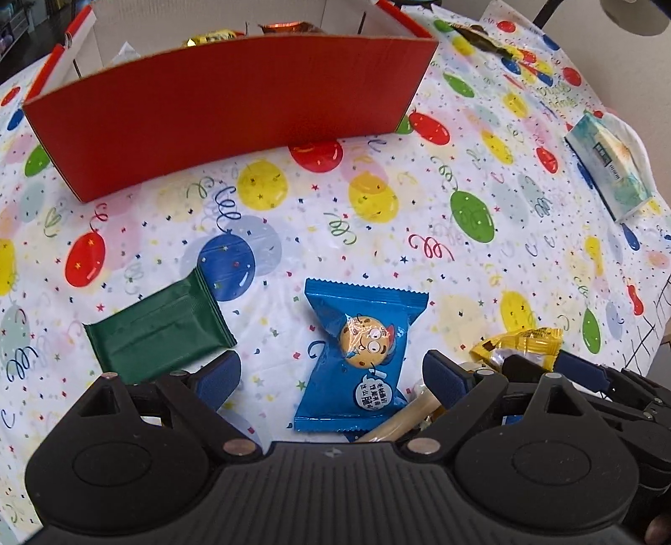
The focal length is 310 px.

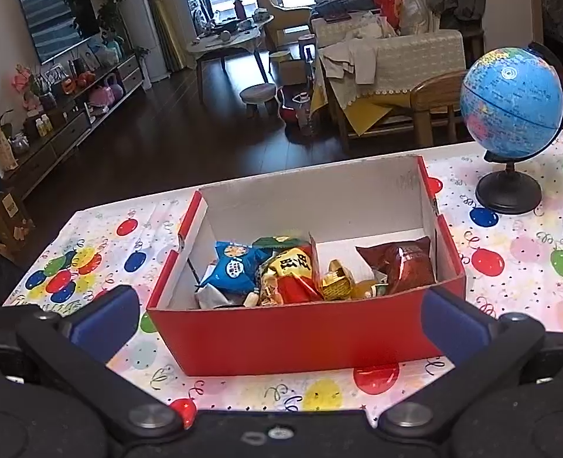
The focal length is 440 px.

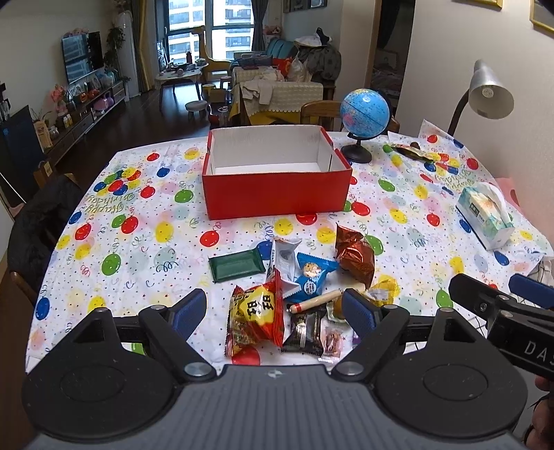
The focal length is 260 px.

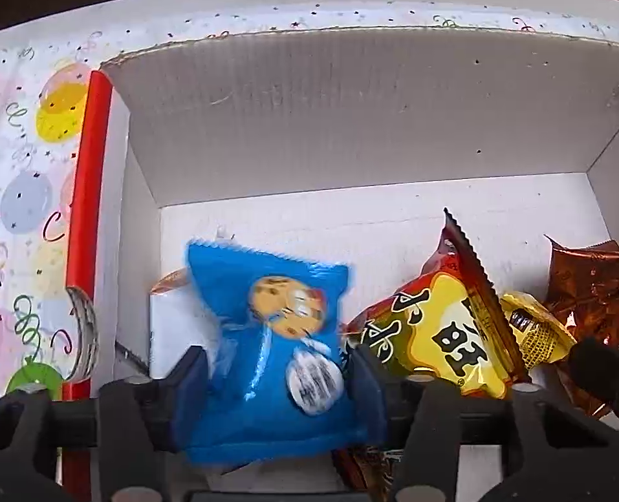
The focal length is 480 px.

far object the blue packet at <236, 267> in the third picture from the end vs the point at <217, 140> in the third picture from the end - The point at <217, 140> in the third picture from the end
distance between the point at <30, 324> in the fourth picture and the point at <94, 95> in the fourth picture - 13.7 cm
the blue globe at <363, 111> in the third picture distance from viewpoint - 57.4 cm
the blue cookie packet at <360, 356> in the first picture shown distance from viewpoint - 14.9 cm
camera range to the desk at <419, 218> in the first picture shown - 23.3 cm
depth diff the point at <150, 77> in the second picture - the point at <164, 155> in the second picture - 166.7 cm
